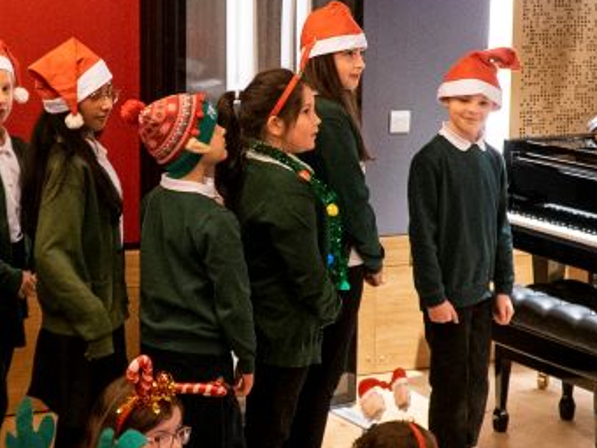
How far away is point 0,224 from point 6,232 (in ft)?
0.10

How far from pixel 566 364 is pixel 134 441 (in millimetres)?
2685

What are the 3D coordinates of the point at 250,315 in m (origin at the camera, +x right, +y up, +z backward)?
(-0.12, -0.23, -3.46)

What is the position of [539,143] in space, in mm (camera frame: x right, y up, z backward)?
(947, 318, -5554)

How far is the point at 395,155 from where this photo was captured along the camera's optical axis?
608cm

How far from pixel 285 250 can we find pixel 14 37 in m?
1.89

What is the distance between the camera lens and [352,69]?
418 cm

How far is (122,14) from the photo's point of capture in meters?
5.27

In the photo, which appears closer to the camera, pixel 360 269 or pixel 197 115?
pixel 197 115

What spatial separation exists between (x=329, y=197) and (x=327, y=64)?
0.49 m

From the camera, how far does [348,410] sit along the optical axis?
5.35m

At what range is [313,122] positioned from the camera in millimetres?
3739

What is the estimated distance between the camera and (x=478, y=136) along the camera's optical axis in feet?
13.8

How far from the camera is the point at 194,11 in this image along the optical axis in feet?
16.6

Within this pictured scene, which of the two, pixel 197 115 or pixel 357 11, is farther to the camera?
pixel 357 11

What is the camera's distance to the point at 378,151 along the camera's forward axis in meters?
6.05

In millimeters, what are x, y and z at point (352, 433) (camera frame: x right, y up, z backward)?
(193, -759, -5084)

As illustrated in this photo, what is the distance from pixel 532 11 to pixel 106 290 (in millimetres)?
3272

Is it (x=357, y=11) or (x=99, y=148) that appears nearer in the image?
(x=99, y=148)

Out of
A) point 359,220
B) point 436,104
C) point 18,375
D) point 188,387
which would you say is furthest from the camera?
point 436,104

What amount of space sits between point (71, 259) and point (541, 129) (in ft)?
11.3

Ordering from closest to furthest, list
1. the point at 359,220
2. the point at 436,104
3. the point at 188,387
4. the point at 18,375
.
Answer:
the point at 188,387
the point at 359,220
the point at 18,375
the point at 436,104

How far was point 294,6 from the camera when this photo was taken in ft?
17.3
